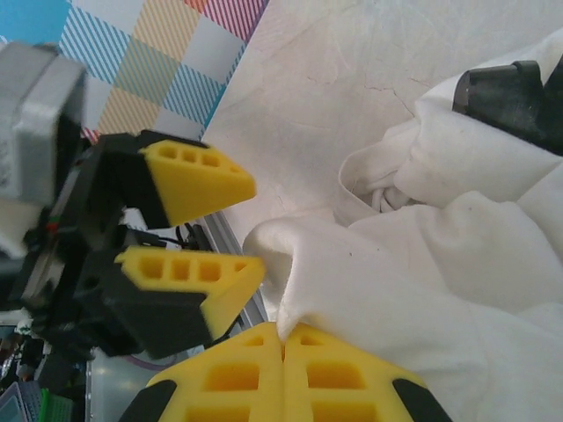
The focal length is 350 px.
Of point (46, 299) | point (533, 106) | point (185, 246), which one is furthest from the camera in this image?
point (185, 246)

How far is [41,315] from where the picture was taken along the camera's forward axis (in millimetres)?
140

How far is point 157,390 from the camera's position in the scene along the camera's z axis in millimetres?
60

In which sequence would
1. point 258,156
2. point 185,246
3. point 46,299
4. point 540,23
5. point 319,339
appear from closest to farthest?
1. point 319,339
2. point 46,299
3. point 540,23
4. point 258,156
5. point 185,246

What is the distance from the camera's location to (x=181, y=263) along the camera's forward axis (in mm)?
145

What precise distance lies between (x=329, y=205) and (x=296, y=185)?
0.198 ft

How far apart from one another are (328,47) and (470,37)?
17.2 centimetres

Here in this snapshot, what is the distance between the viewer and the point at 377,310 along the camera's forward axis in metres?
0.10

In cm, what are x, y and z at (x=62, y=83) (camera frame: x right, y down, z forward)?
(-7.1, -4.3, 11.4)

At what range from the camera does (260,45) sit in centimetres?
53.7

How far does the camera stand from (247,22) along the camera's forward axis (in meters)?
0.61

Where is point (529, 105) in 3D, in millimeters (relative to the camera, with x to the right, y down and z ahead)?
(117, -49, 159)

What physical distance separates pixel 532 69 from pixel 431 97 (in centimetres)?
4.9

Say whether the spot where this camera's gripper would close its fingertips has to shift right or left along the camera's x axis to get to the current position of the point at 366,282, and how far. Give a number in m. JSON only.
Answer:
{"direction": "right", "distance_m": 0.026}

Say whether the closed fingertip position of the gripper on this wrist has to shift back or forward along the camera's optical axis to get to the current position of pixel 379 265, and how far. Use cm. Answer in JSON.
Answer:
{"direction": "forward", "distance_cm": 2.3}

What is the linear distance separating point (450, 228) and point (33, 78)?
185 mm

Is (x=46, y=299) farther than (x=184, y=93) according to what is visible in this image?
No

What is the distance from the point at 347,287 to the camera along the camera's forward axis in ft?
0.34

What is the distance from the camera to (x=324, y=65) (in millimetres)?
387

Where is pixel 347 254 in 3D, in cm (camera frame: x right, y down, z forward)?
(2.3, 1.4, 11.4)

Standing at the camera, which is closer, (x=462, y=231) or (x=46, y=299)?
(x=46, y=299)

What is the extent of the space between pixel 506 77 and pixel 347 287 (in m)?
0.14

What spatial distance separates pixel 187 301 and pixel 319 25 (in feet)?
1.30

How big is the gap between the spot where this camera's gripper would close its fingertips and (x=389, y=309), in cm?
3.7

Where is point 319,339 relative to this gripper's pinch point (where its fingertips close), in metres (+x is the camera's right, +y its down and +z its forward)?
(0.008, -0.006, -0.014)

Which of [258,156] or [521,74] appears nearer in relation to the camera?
[521,74]

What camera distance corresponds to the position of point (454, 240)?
0.17 meters
